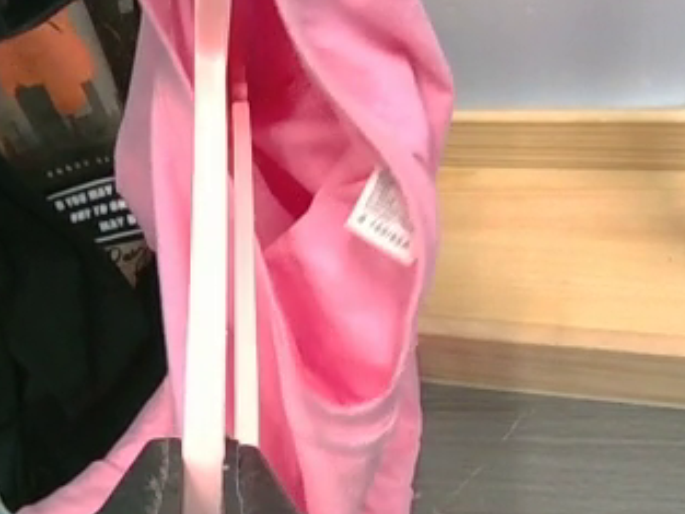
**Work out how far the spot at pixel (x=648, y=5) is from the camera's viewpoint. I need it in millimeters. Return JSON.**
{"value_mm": 742}

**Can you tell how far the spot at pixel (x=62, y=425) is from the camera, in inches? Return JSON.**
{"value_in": 20.1}

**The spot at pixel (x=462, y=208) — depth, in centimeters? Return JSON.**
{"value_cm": 71.8}

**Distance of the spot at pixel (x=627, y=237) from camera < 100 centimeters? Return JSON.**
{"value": true}

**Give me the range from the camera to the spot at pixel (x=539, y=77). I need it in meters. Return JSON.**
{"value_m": 0.797}

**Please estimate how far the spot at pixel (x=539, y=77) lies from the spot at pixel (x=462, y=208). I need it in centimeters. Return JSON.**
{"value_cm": 15.8}

